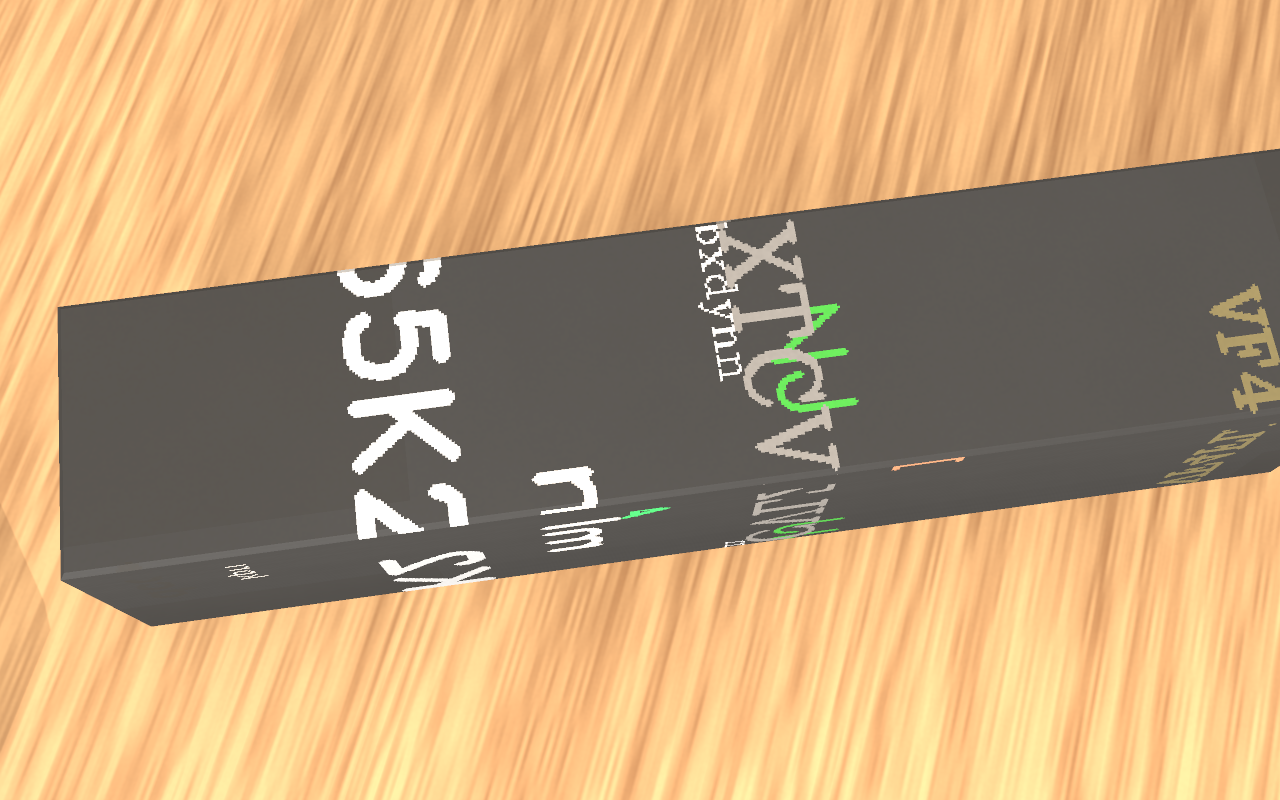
> How far back from the lens is the box at pixel (670, 390)?
[A] 111 millimetres
[B] 211 millimetres
B
> Need the farther of the surface at (419, 514) and the surface at (898, 635) from the camera.
[A] the surface at (898, 635)
[B] the surface at (419, 514)
A
> What distance separates the surface at (995, 188) from the camera?
[A] 221 millimetres
[B] 134 millimetres
A
